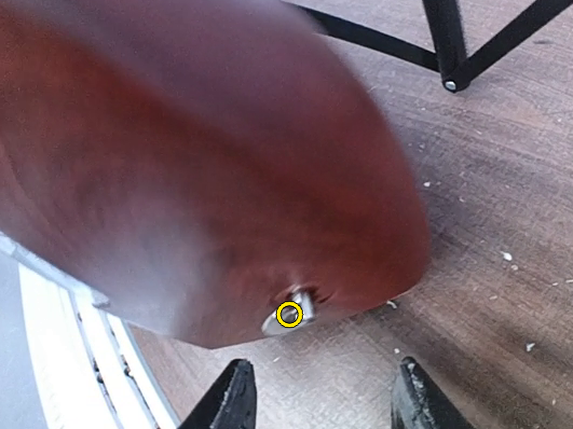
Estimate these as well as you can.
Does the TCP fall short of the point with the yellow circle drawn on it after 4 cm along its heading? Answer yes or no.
no
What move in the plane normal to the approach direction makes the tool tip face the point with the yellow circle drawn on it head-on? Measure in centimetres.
left: 1.0 cm and up: 0.6 cm
